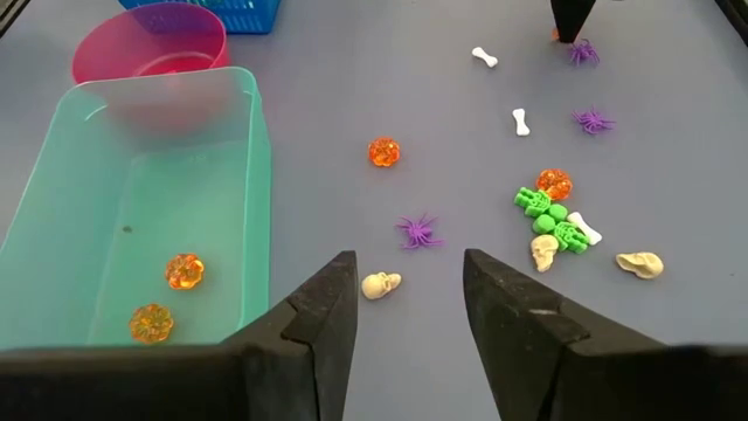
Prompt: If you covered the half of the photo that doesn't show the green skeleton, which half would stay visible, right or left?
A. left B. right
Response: B

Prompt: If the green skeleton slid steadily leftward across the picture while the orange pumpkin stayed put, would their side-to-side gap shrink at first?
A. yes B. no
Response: A

